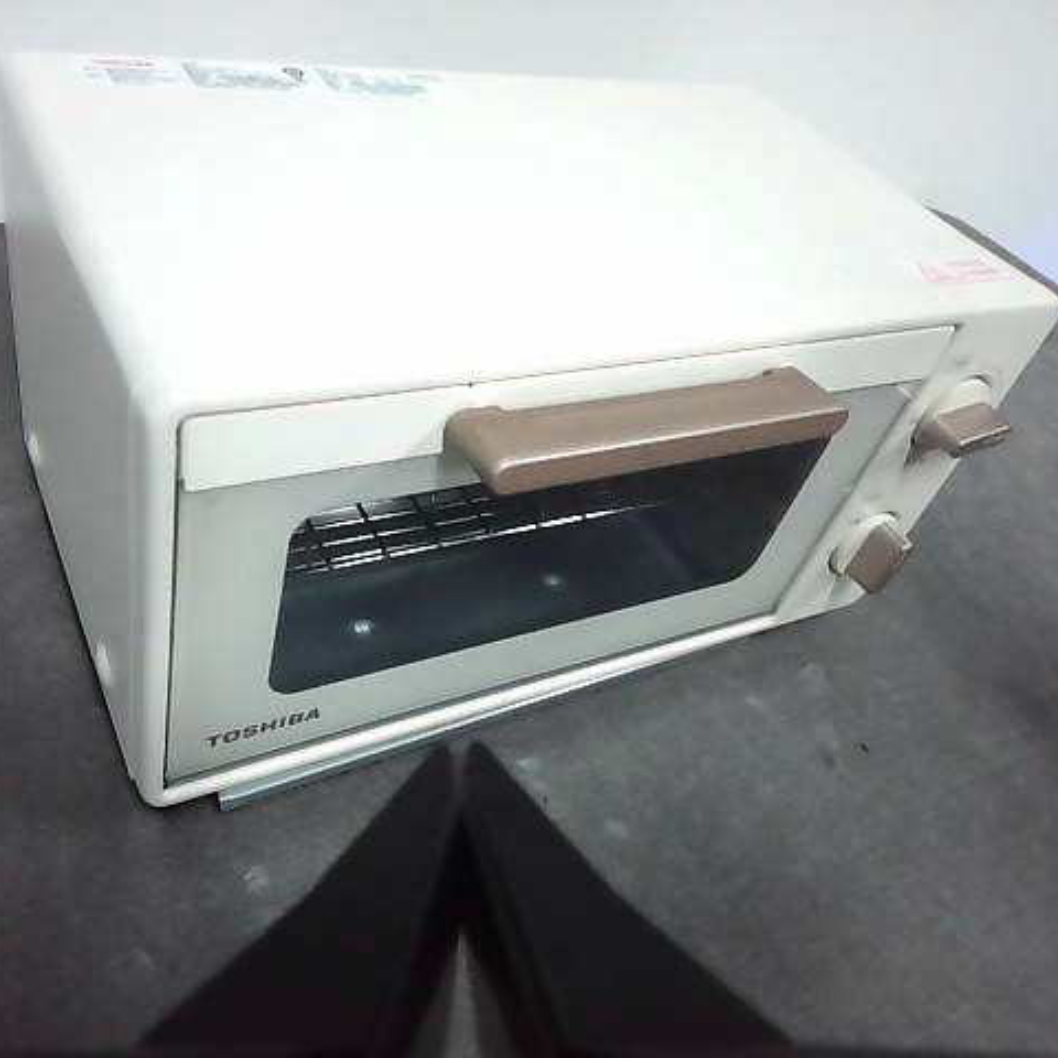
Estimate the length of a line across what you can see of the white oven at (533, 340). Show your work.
Actual size ~ 26.8 cm
Edge pixels: (525, 78), (546, 697)
Apparent size = sqrt((546 - 525)**2 + (697 - 78)**2) = 619 px
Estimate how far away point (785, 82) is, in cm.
83.7
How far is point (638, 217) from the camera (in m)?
0.362
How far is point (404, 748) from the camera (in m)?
0.404
